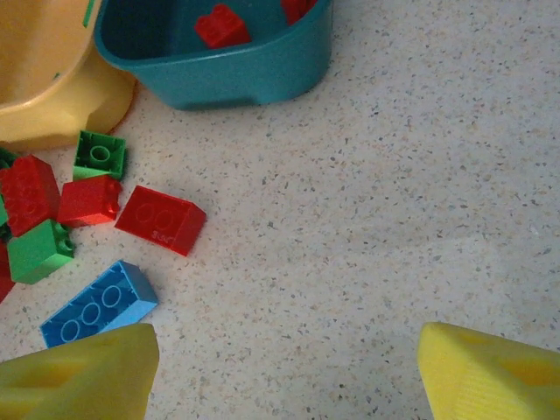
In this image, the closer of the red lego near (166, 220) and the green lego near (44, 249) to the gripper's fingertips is the red lego.
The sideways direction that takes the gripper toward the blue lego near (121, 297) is left.
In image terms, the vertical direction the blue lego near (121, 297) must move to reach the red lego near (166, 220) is up.
